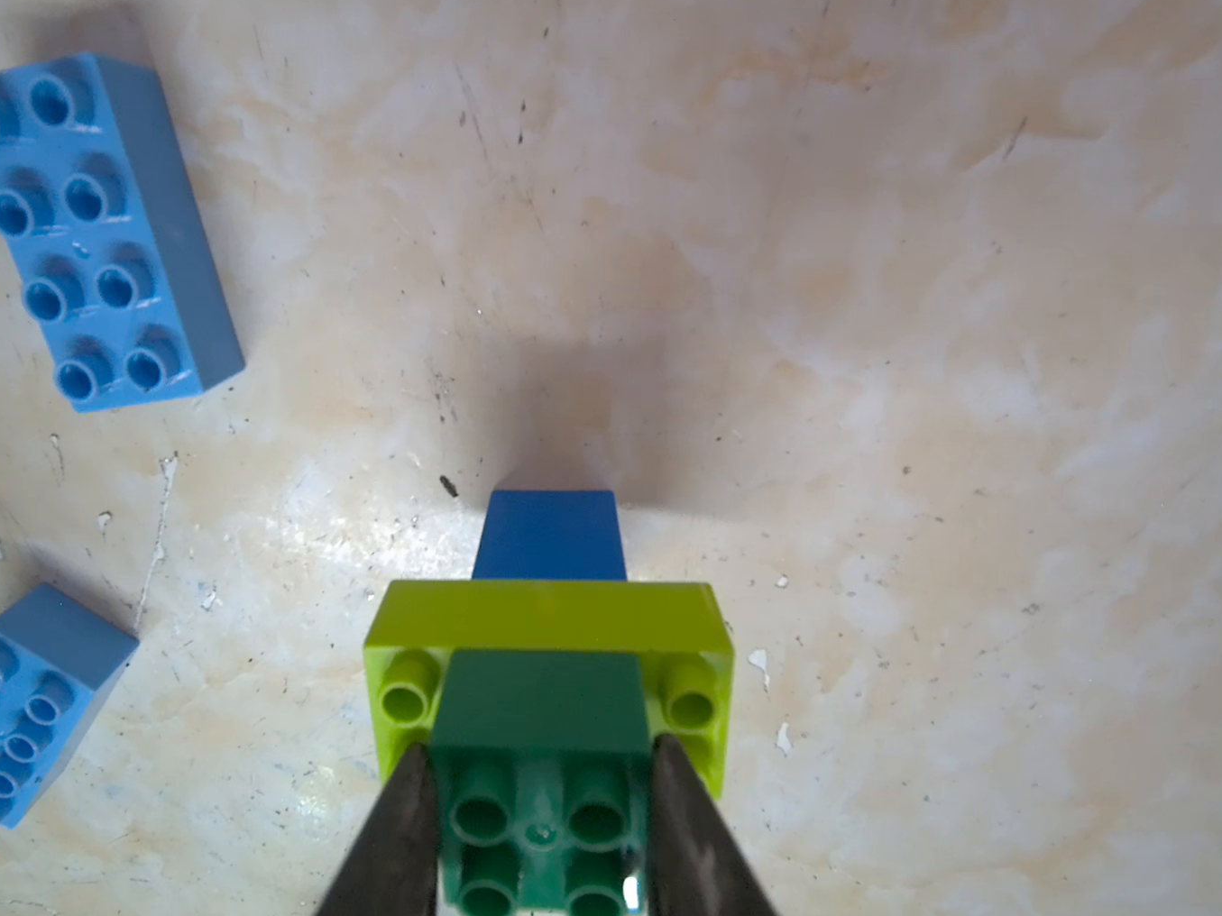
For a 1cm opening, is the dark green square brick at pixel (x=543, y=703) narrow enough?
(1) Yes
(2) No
2
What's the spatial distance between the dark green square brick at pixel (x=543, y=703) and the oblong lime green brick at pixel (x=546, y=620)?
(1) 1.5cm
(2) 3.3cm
1
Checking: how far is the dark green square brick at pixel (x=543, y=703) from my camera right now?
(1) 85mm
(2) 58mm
1
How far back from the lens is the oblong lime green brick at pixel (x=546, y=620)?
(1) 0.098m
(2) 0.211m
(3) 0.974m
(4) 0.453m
1
